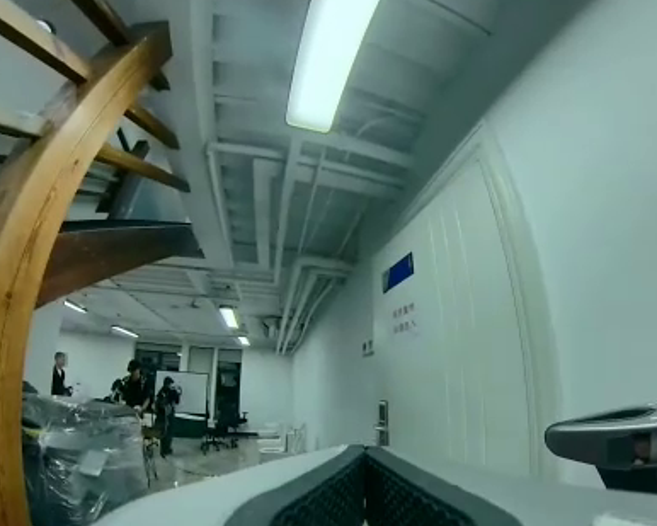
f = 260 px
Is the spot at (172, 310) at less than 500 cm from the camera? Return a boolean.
true
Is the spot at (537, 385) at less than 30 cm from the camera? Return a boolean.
false
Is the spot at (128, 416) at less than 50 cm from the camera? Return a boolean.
false
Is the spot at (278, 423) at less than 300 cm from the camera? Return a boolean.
false
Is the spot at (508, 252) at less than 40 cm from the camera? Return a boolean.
false
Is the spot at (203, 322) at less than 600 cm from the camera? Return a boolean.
true
